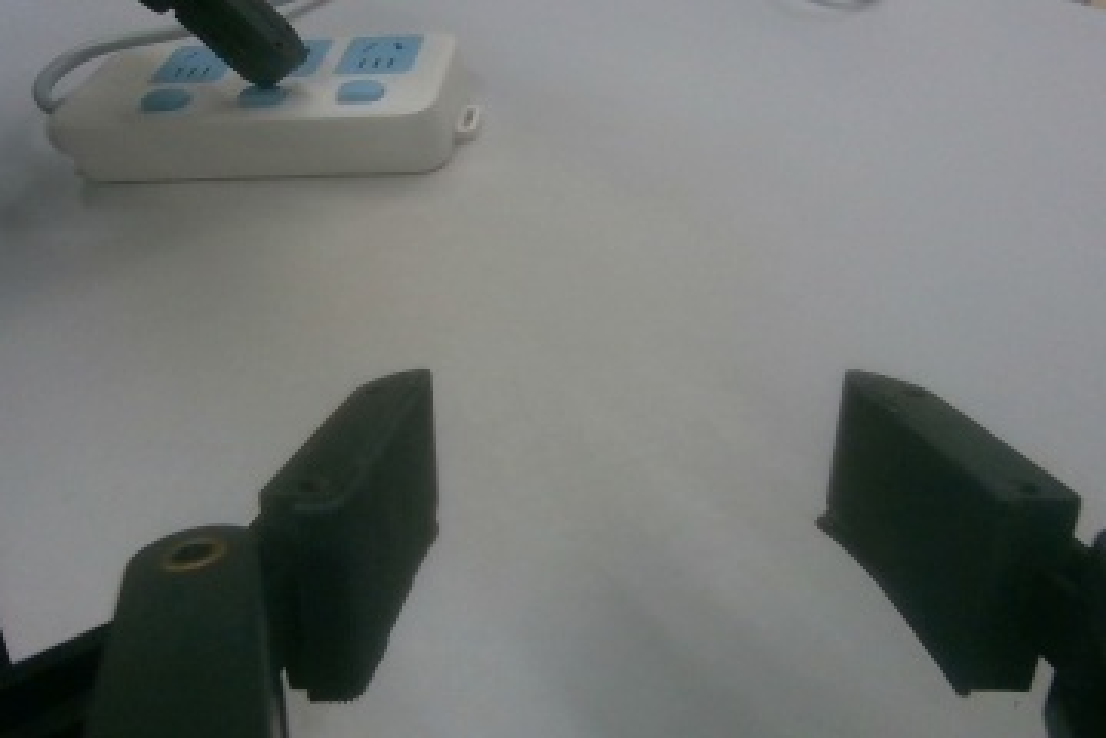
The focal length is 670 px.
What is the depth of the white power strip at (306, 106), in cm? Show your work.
Real span ≈ 16.8 cm
Opposite edges: (53, 114), (467, 102)
Span in pixels = √((467 − 53)² + (114 − 102)²) = 414 px
Depth = focal length × real span / span in pixels = 670 × 16.8 / 414 = 27.2 cm
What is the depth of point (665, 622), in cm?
15.9
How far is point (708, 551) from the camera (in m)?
0.169
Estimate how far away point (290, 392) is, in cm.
20.8
